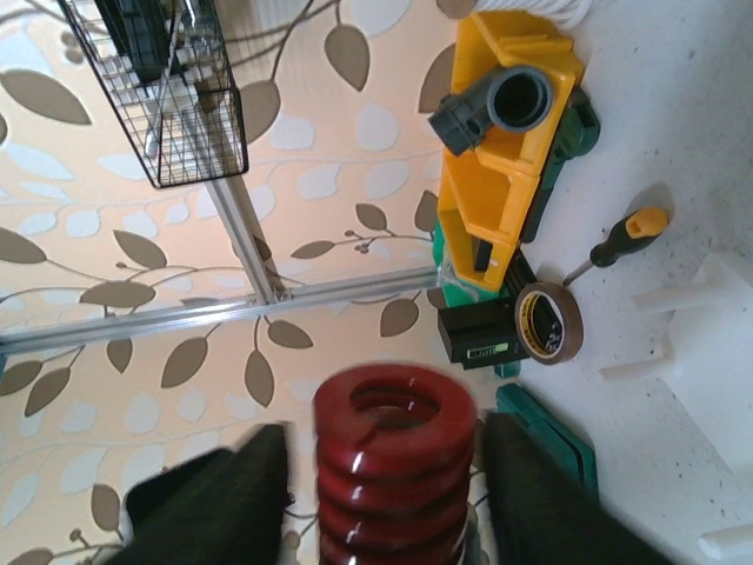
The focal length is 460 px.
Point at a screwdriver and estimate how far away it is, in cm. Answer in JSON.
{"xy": [637, 230], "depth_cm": 34.8}
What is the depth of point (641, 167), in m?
0.366
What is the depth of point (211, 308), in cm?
87.9
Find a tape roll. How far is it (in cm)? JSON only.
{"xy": [558, 294], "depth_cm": 51.3}
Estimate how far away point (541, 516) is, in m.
0.064
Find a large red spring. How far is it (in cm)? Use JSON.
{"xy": [380, 526], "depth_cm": 7.9}
